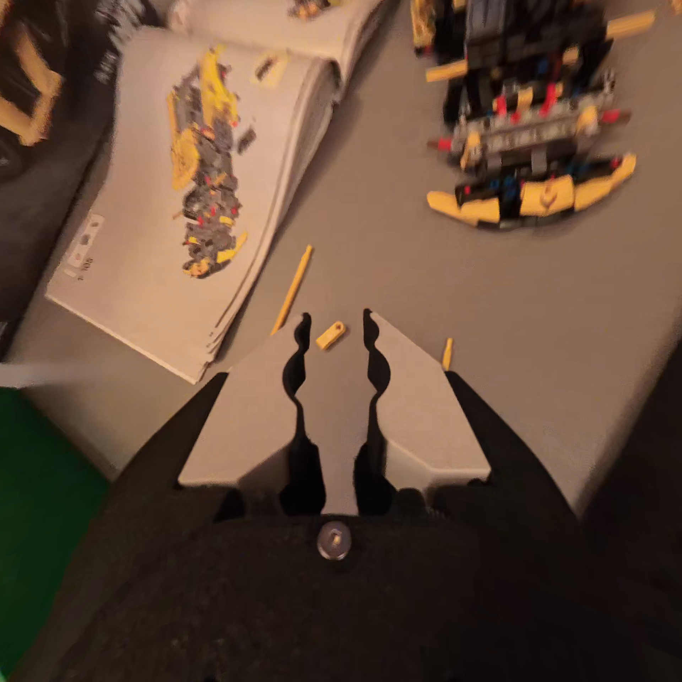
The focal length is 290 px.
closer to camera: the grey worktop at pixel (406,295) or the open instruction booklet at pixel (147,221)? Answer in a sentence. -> The closer one is the grey worktop.
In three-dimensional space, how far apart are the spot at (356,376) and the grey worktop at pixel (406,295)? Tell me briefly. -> Looks like 6.7 cm.
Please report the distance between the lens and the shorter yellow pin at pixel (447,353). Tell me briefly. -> Estimated at 18.7 cm.
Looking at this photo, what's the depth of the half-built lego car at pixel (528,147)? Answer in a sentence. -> The camera is 18.3 cm from the half-built lego car at pixel (528,147).
